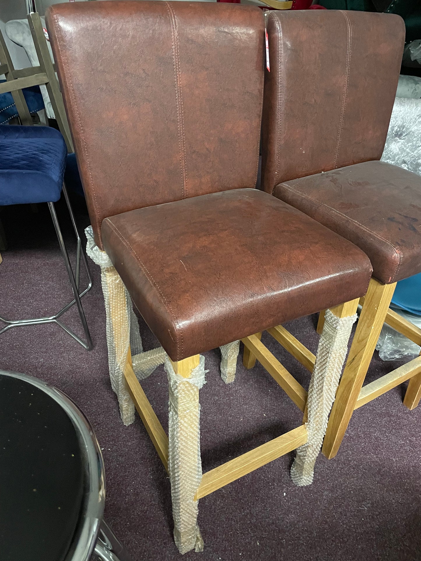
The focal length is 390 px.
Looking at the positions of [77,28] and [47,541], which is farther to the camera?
[77,28]

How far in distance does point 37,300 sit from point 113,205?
3.12 feet

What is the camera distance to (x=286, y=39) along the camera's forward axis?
0.83m

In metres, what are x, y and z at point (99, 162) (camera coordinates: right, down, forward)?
(-0.21, -0.23, 0.75)

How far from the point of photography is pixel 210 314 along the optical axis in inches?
23.7

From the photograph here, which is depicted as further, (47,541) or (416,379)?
(416,379)

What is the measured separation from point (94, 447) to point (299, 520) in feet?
2.22

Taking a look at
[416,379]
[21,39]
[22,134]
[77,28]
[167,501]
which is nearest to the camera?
[77,28]

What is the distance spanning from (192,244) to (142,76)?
0.33 metres

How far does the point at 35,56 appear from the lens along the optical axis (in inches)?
99.3

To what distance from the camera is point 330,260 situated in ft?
2.33

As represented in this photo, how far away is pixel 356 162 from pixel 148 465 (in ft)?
3.26

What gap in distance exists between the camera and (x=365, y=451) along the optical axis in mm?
1072

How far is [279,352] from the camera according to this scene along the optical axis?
1.36 m

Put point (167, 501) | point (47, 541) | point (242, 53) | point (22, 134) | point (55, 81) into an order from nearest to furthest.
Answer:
point (47, 541) < point (242, 53) < point (167, 501) < point (22, 134) < point (55, 81)

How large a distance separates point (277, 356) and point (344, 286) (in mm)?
670

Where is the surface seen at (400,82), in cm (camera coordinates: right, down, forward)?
(71, -74, 147)

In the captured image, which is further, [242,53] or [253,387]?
[253,387]

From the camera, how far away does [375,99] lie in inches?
40.7

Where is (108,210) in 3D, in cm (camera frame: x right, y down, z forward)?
(-21, -14, 81)

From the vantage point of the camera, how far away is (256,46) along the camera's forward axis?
32.2 inches

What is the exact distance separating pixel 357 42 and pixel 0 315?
4.72 ft

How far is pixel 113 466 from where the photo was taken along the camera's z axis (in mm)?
1016
